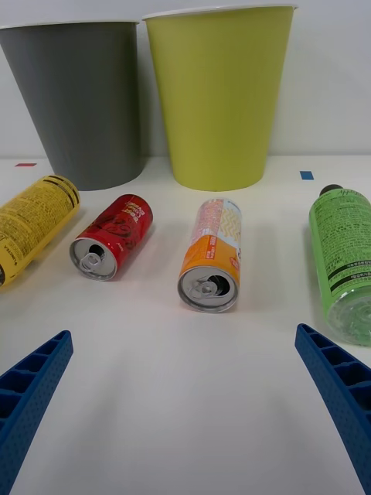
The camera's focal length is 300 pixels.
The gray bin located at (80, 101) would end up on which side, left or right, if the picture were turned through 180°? right
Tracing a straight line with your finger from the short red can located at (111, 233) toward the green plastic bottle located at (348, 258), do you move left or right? right
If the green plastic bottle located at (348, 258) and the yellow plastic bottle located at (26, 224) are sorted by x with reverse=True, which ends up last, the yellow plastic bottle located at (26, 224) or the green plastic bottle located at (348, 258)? the yellow plastic bottle
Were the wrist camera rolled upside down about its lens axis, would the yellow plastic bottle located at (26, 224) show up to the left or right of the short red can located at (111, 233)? right
